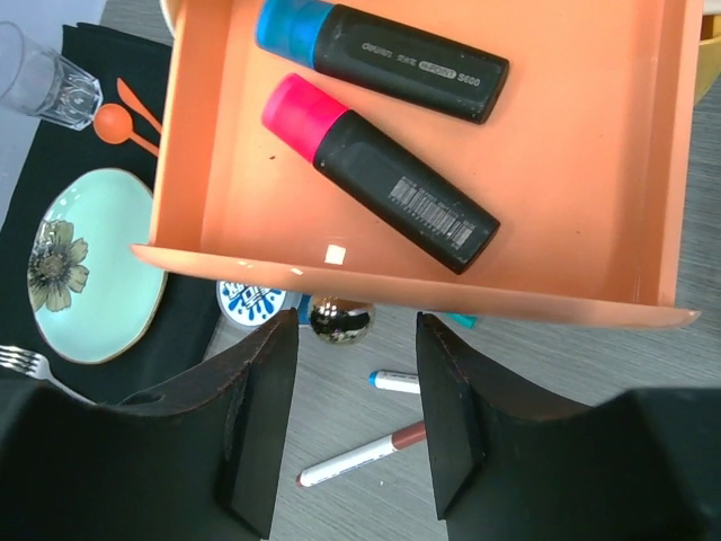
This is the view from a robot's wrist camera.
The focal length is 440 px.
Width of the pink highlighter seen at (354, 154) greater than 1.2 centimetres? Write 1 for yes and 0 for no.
1
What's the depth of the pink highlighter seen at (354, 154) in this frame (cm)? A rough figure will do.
Looks like 17 centimetres.
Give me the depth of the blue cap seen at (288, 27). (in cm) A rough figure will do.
18 centimetres, roughly.
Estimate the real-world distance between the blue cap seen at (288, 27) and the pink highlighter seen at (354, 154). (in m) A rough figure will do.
Around 0.06 metres, point to point.
